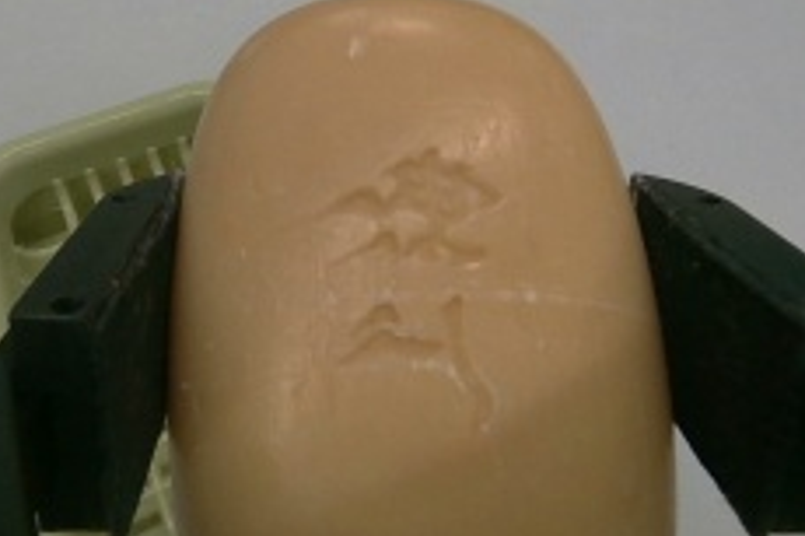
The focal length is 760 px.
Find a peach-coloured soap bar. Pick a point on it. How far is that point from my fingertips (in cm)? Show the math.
Where the fingertips would meet: at (390, 236), depth ≈ 11.4 cm
Peach-coloured soap bar: at (421, 411), depth ≈ 7.1 cm
Forward = object depth − fingertip depth = 7.1 − 11.4 = -4.3 cm
Right of the fingertips ≈ -0.1 cm
Down from the fingertips ≈ 1.4 cm
Straight-line distance = √(forward² + right² + down²) = √((-4.3)² + (-0.1)² + 1.4²) = 4.5 cm
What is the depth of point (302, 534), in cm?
6.9
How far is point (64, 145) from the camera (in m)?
0.199
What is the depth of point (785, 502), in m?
0.070
